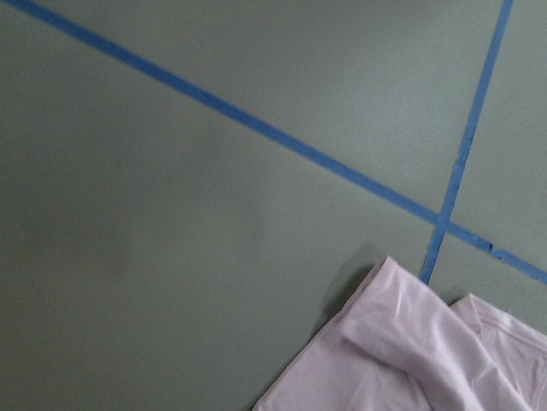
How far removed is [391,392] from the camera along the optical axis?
0.932 feet

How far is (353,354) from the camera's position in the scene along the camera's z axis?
0.928ft

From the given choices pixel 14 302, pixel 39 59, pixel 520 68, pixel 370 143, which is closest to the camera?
pixel 14 302

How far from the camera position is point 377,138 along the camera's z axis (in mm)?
320

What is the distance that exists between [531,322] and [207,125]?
12.02 inches

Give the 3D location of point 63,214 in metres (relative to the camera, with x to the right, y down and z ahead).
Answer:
(-0.133, 0.004, 0.252)

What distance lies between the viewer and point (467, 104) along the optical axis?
1.146 feet

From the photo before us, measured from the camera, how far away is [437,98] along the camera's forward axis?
342 millimetres

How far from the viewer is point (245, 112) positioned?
29.1 cm

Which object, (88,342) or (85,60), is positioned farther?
(85,60)

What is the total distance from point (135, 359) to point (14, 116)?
0.567ft

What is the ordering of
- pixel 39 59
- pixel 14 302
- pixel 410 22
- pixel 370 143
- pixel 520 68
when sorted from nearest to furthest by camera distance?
pixel 14 302 → pixel 39 59 → pixel 370 143 → pixel 410 22 → pixel 520 68

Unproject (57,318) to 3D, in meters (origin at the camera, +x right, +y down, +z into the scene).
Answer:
(-0.133, 0.068, 0.243)

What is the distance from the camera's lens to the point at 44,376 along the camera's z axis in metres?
0.237

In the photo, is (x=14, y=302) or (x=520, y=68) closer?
(x=14, y=302)

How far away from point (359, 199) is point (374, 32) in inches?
5.74

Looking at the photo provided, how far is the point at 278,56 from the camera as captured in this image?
30.8 cm

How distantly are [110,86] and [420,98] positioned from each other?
24.5cm

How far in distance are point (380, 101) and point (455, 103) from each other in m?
0.073

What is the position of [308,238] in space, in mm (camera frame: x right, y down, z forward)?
(25, 22, 288)

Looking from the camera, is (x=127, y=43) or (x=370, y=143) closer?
(x=127, y=43)

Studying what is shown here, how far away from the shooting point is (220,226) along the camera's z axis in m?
0.275

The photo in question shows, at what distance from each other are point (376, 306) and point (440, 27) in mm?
254
